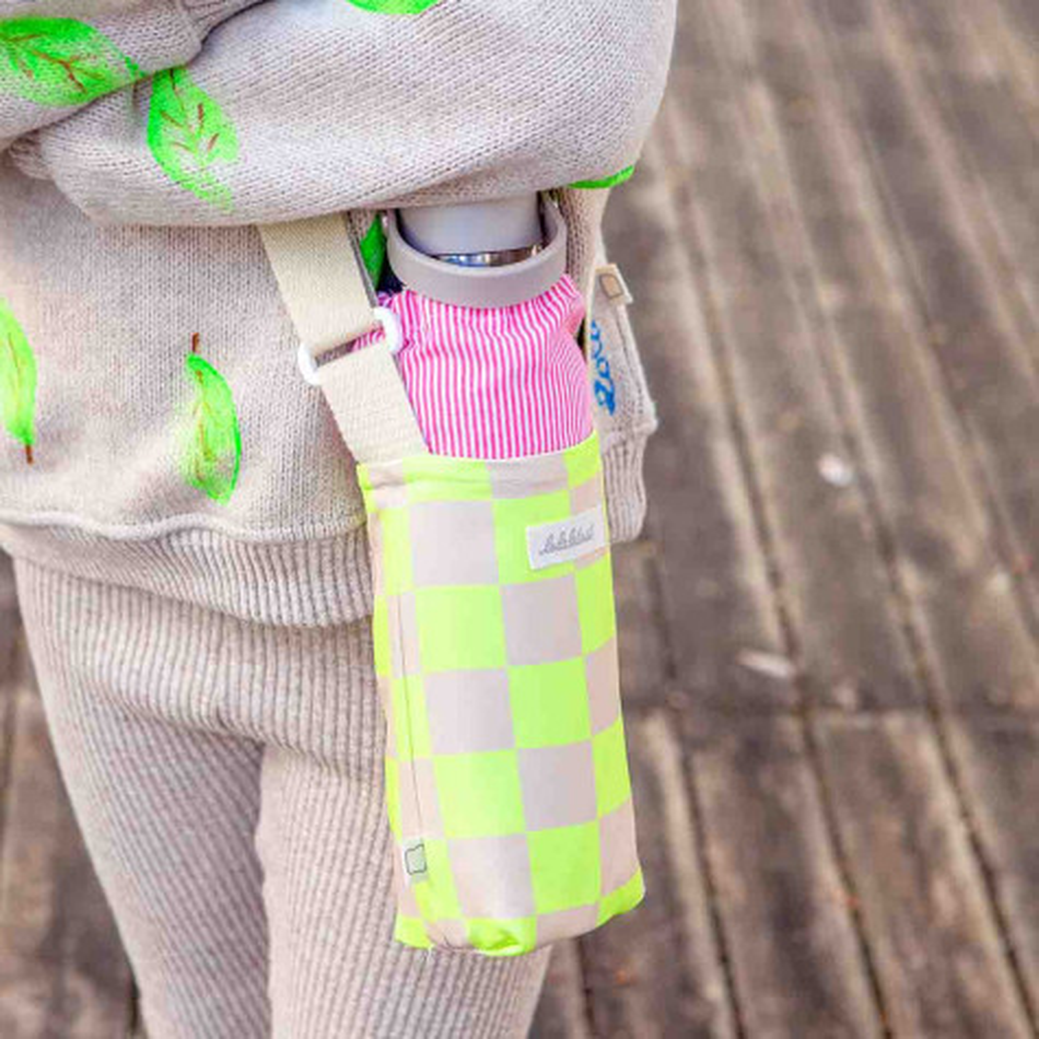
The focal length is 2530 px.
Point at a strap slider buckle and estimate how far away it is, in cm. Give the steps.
Position in the image: (379, 320)
Edge pixels: (300, 368), (399, 322)
Size in pixels = √((399 − 300)² + (368 − 322)²) = 109 px
Actual size ≈ 4.5 cm
Depth = focal length × actual size / size in pixels = 2530 × 4.5 / 109 = 104.4 cm
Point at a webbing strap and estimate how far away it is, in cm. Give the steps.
Position in the image: (337, 324)
Edge pixels: (296, 222), (392, 460)
Size in pixels = √((392 − 296)² + (460 − 222)²) = 257 px
Actual size ≈ 10.6 cm
Depth = focal length × actual size / size in pixels = 2530 × 10.6 / 257 = 104.4 cm
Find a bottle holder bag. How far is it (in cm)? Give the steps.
Position in the image: (480, 650)
Edge pixels: (335, 217), (558, 939)
Size in pixels = √((558 − 335)² + (939 − 217)²) = 756 px
Actual size ≈ 31.0 cm
Depth = focal length × actual size / size in pixels = 2530 × 31.0 / 756 = 103.7 cm
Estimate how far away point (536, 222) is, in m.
1.07
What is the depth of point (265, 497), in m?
1.10
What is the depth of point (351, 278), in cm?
105.2
